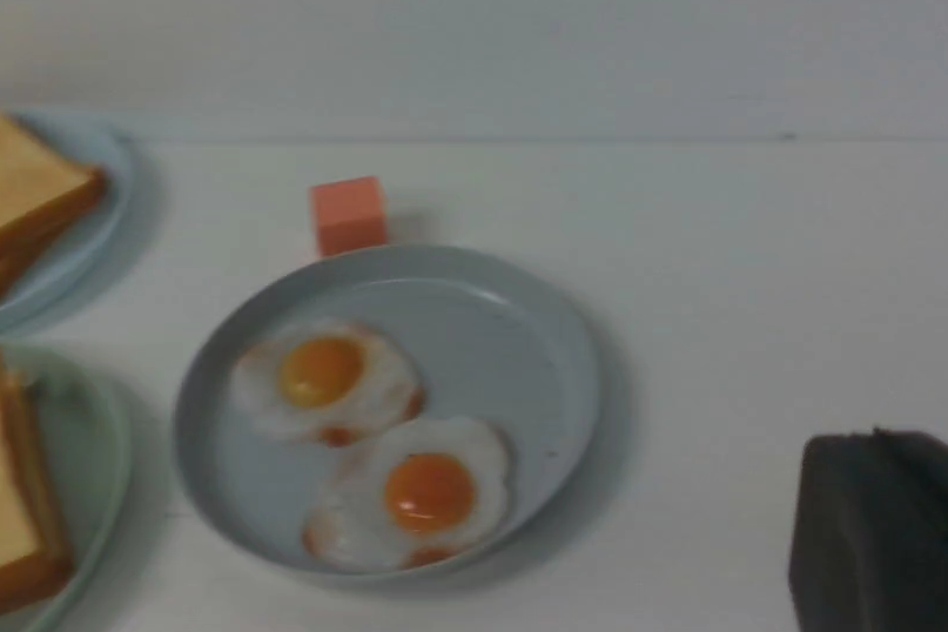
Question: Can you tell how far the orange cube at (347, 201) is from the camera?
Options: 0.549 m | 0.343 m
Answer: 0.549 m

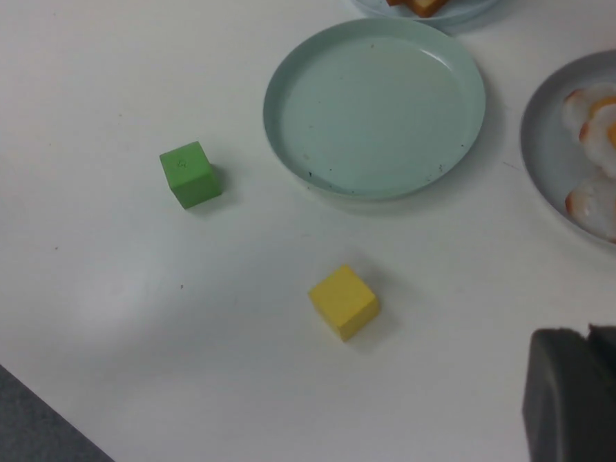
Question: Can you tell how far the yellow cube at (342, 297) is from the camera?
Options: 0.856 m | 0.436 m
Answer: 0.436 m

